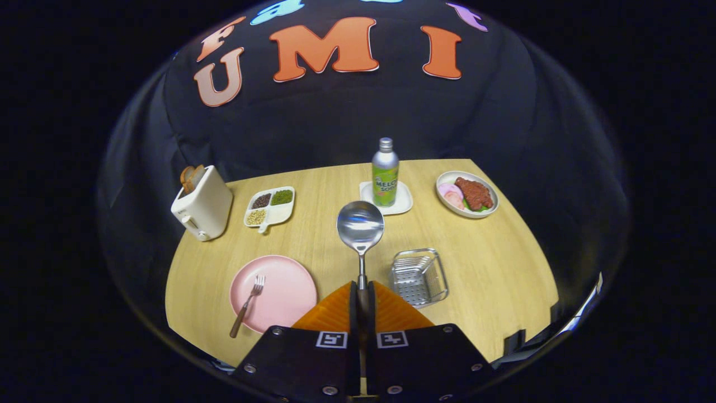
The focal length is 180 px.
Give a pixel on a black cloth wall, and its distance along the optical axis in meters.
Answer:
(347, 123), 0.599 meters

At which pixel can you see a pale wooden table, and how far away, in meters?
(503,263), 0.316 meters

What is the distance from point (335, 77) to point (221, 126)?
1.772 ft

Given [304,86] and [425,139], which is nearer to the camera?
[304,86]

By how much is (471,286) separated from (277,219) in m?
0.51

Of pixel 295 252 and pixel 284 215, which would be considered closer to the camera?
pixel 295 252

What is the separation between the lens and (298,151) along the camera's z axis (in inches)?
27.18

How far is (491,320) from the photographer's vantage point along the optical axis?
227 mm

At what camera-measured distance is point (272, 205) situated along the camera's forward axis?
0.50 m

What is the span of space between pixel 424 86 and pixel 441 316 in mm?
754

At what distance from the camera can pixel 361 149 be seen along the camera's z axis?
691mm

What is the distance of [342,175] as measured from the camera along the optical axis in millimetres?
624

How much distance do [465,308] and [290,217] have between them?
1.635 feet

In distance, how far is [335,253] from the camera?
39.3 cm

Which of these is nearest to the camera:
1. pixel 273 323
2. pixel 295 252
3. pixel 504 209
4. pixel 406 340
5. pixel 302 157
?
pixel 406 340

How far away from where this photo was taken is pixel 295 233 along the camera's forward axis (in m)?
0.44

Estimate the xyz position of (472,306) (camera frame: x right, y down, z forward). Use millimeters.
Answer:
(217, 221, 264)

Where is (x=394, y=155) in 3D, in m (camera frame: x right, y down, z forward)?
(0.069, -0.131, 0.376)

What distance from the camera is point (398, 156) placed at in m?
0.72

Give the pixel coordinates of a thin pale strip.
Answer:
[587, 302]
